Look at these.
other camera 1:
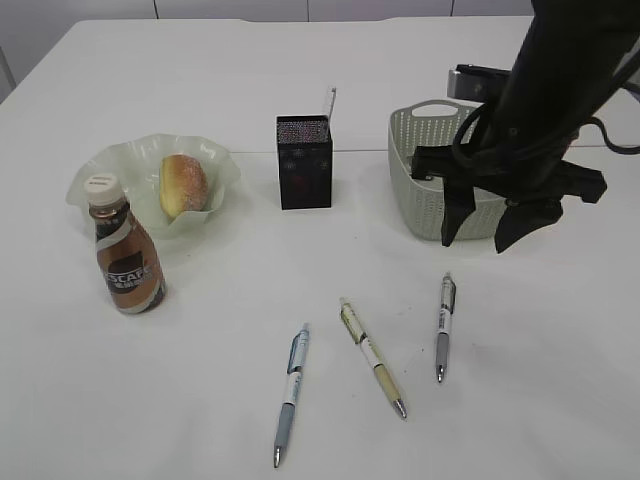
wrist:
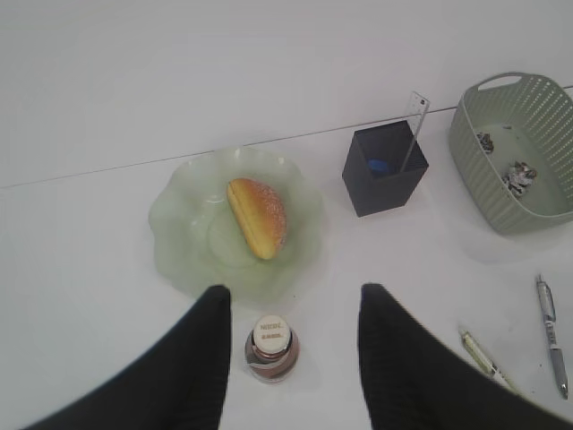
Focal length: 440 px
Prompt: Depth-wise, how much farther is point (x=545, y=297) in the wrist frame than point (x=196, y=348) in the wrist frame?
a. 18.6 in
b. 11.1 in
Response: a.

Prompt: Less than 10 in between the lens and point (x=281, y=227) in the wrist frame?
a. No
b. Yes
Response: a.

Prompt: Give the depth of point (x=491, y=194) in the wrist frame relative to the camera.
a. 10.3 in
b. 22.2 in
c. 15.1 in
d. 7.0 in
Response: b.

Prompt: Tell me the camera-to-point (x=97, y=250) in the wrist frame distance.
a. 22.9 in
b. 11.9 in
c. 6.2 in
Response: a.

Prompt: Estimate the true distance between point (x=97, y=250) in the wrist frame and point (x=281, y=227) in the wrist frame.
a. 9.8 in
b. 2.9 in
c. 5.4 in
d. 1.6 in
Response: a.

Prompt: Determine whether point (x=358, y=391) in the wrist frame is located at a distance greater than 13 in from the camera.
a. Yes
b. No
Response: a.

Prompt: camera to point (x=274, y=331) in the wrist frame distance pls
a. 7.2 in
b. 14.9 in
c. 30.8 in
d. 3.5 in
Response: b.

